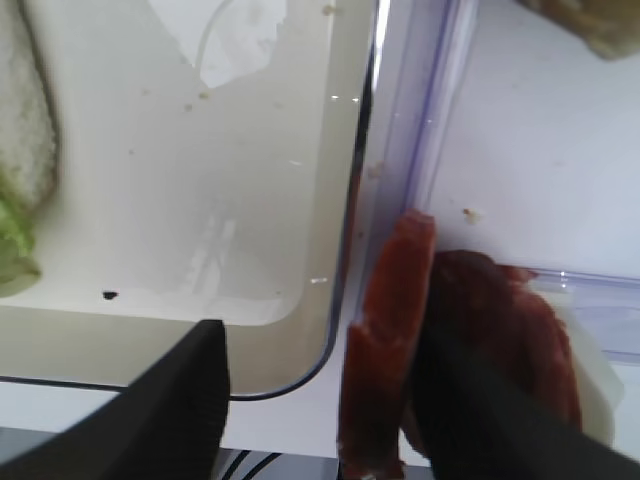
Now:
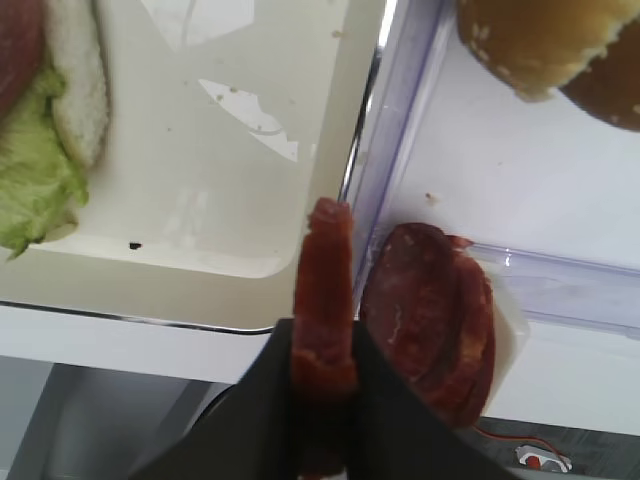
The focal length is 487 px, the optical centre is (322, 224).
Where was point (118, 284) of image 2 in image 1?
[90, 345]
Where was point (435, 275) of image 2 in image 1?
[485, 324]
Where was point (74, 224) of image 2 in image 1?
[36, 274]
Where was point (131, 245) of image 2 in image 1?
[105, 295]
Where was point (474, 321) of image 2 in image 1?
[548, 388]
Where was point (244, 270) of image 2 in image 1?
[243, 318]
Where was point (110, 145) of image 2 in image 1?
[64, 177]
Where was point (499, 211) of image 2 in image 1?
[562, 226]
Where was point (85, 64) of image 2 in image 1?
[11, 76]
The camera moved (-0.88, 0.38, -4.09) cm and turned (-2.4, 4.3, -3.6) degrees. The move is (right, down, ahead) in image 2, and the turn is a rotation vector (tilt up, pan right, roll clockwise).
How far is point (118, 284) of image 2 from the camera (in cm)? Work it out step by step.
Same point in image 1: (90, 345)
Lens distortion: small
Without the rotation = (90, 345) rotated by (2.4, -4.3, 3.6) degrees = (39, 312)
Disparity in x = 39 - 118 = -79 px
Pixels from centre = 39 - 322 = -283 px
Depth = (focal length * move right - pixels from centre * move ahead) / disparity = (487 * (-0.88) - (-283) * (-4.09)) / (-79) = (-428.56 - 1157.47) / (-79) = -1586.03 / (-79) = 20.1 cm
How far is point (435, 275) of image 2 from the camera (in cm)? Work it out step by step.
Same point in image 1: (485, 324)
Lens distortion: small
Without the rotation = (485, 324) rotated by (2.4, -4.3, 3.6) degrees = (438, 310)
Disparity in y = 310 - 275 = 35 px
Pixels from centre = 310 - 224 = 86 px
Depth = (focal length * move down - pixels from centre * move ahead) / disparity = (487 * 0.38 - 86 * (-4.09)) / 35 = (185.06 - (-351.74)) / 35 = 536.8 / 35 = 15.3 cm
